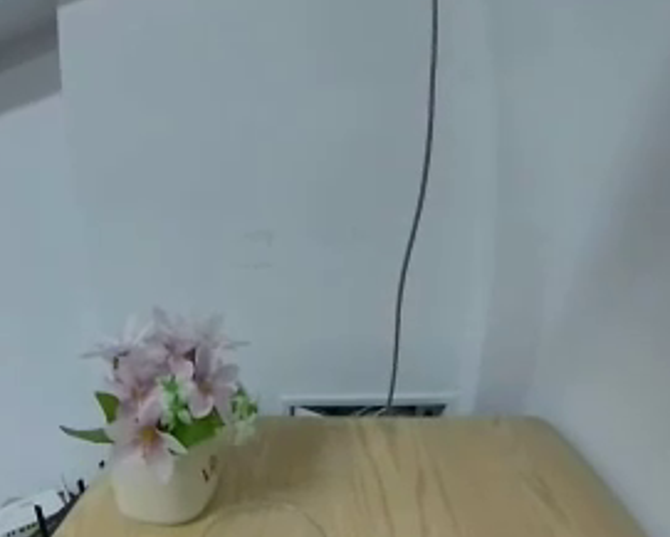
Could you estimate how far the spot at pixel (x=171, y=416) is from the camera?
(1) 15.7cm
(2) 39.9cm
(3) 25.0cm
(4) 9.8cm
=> 3
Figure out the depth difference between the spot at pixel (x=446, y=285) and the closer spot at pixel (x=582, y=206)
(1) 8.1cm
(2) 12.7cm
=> 2
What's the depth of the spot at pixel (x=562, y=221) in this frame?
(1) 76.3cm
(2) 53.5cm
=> 2
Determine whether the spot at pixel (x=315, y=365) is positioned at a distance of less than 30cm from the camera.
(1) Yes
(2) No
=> 2
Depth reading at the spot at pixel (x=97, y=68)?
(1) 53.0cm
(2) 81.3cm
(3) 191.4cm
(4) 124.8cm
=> 1
